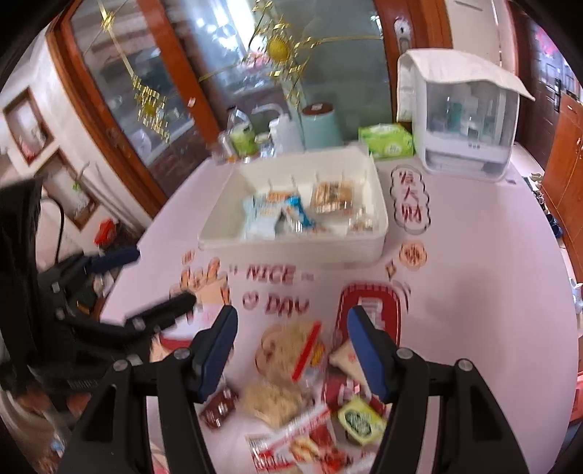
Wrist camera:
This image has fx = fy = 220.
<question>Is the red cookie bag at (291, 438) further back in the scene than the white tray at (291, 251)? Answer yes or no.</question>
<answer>No.</answer>
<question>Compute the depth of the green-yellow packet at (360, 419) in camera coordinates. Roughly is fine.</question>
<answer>Approx. 21 centimetres.</answer>
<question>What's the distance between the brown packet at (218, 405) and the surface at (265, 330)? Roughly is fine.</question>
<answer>Approx. 15 centimetres.</answer>
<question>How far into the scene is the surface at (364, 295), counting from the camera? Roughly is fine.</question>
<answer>Approx. 33 centimetres.</answer>
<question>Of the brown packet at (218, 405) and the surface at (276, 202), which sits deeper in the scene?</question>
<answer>The surface at (276, 202).</answer>
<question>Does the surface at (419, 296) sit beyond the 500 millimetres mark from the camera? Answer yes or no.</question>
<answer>No.</answer>
